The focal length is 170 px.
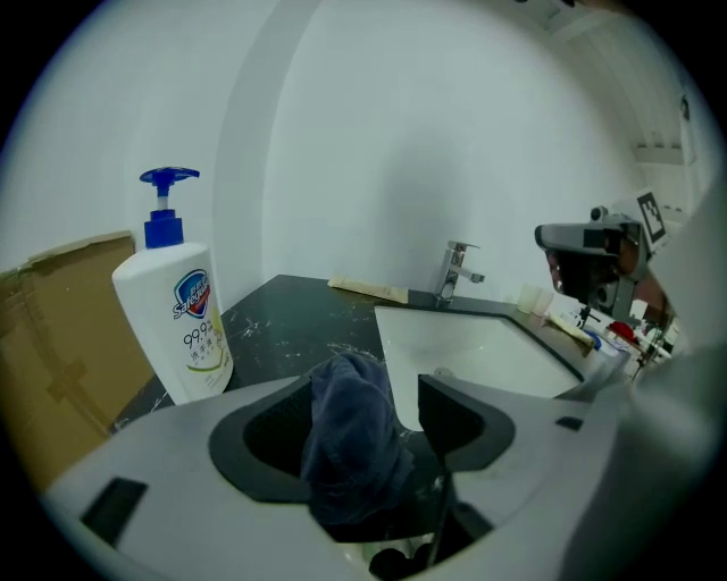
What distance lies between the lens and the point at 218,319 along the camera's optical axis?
14.7cm

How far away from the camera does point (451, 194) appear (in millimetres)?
448

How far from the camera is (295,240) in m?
0.468

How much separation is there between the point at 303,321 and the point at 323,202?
336 millimetres

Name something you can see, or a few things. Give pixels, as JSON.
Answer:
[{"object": "cloth", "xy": [353, 448]}]

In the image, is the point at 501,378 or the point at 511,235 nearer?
the point at 501,378

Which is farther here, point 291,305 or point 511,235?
point 511,235

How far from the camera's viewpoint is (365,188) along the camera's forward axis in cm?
43.1

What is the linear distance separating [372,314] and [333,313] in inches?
3.13

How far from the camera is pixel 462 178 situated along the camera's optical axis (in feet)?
1.410

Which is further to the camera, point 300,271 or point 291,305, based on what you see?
point 300,271

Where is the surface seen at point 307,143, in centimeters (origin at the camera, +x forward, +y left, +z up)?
(36.9, 16.0, 41.2)

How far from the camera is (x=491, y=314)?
460mm

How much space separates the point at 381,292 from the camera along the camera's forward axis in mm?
432

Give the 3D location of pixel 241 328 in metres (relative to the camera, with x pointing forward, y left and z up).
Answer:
(0.241, 0.203, -0.059)

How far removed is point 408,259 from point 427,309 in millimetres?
171

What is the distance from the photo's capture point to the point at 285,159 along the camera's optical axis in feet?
1.245

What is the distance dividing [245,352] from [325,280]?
31.8 centimetres
